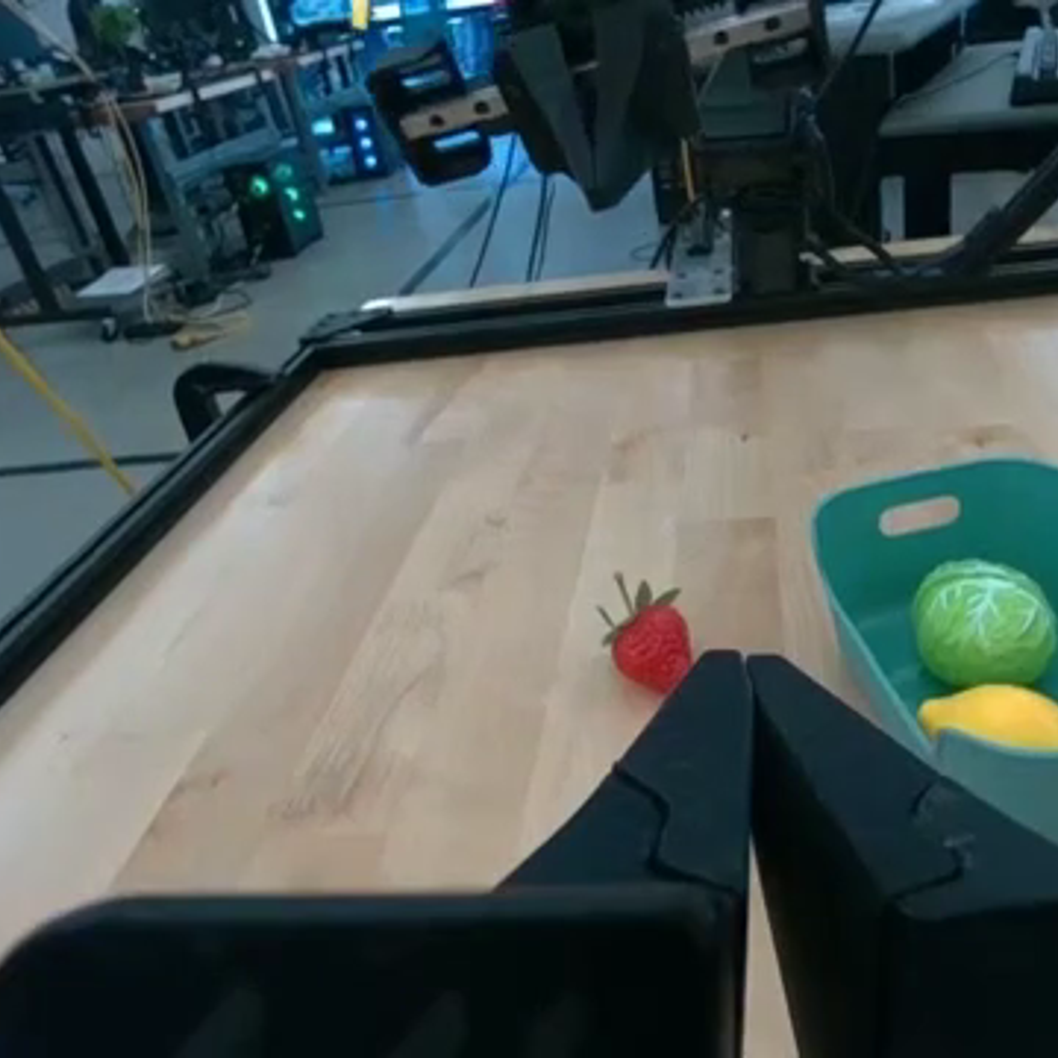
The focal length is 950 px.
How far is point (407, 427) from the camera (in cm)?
63.8
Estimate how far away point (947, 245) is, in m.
0.781
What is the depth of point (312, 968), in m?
0.036
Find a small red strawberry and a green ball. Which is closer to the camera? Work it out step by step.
Small red strawberry: pixel (648, 636), depth ~ 36.9 cm
Green ball: pixel (983, 606), depth ~ 32.6 cm
Comparison: 32.6 < 36.9
Closer to the camera: green ball
